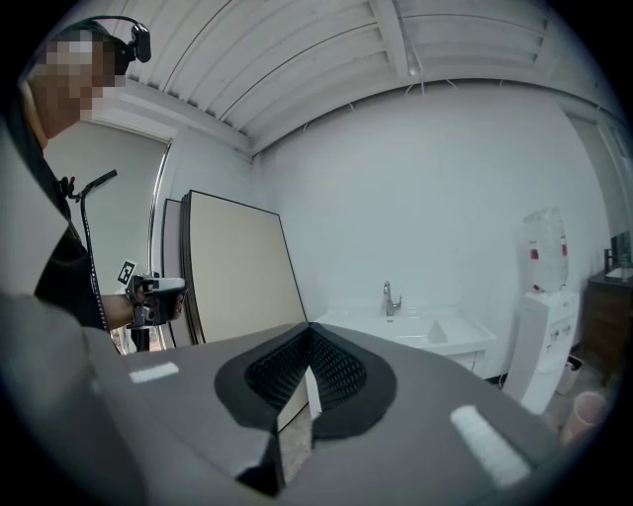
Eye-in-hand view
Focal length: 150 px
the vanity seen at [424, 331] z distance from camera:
66.5 cm
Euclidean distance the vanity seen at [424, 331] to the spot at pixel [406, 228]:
70.6 cm
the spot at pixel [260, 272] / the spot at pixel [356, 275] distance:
77.0 cm
